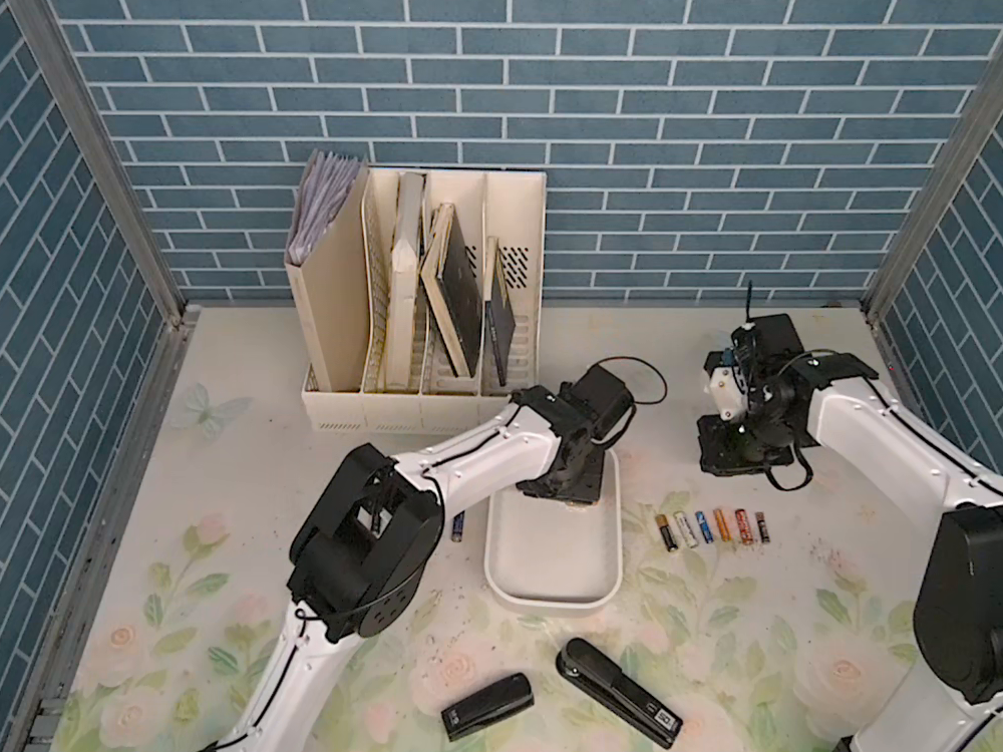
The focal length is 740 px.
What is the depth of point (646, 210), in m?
1.13
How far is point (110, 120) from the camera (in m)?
1.01
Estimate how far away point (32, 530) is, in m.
0.90
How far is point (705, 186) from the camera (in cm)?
109.0
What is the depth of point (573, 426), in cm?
71.8
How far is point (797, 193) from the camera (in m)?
1.11
